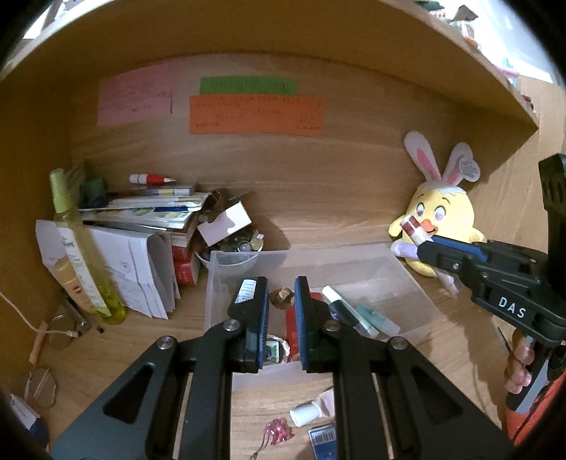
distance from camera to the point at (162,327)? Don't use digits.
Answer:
Twenty-four centimetres
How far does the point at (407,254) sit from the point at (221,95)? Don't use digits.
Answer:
Forty centimetres
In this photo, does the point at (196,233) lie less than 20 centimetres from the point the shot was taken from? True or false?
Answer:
False
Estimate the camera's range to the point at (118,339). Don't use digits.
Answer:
Twenty centimetres
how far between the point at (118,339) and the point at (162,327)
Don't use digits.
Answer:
Seven centimetres
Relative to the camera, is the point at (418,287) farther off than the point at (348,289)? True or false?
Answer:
False
